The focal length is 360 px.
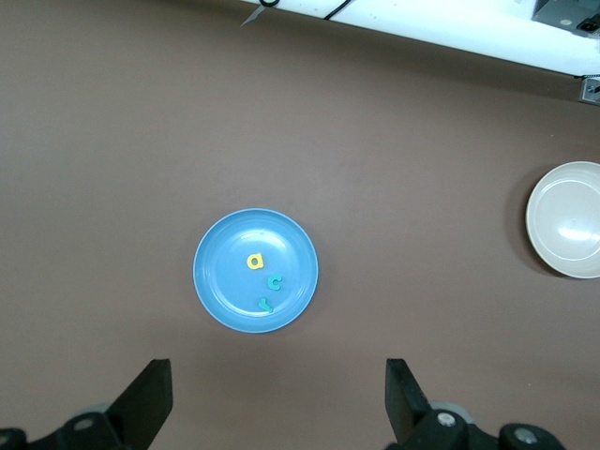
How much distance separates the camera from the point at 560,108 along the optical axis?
0.64 m

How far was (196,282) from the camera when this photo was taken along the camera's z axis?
573 millimetres

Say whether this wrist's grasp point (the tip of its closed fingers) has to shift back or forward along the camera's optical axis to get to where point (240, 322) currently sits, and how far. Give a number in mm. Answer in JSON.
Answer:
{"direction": "forward", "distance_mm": 414}

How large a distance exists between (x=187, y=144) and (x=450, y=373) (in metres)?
0.58

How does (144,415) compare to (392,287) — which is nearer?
(144,415)

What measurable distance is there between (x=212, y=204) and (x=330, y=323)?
0.28 metres

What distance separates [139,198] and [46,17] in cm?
34.4

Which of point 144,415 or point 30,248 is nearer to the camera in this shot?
point 144,415

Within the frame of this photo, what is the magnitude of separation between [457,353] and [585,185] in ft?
1.21

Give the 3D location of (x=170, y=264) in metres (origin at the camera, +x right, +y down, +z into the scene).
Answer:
(-0.218, 0.059, 0.594)

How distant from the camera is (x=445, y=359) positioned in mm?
607

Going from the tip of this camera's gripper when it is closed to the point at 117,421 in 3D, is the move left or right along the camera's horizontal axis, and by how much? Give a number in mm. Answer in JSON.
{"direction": "left", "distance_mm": 47}

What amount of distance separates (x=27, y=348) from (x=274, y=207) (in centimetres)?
45.5

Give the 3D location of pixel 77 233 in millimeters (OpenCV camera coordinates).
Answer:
(-369, 8, 590)

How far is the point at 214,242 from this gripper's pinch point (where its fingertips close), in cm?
44.3

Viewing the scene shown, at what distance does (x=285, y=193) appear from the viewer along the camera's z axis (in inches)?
23.99

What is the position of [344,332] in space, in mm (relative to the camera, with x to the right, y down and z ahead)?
(69, 171, 602)

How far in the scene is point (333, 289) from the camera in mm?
605

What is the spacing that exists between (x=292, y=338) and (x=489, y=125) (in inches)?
19.75

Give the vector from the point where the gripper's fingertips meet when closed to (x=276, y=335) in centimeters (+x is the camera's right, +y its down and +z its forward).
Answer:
(-3.4, 11.2, 43.2)

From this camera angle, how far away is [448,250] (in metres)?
0.62

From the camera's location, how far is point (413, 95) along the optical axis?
628mm

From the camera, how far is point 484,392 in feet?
1.99

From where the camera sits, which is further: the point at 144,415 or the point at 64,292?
the point at 64,292

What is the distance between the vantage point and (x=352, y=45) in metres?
0.63
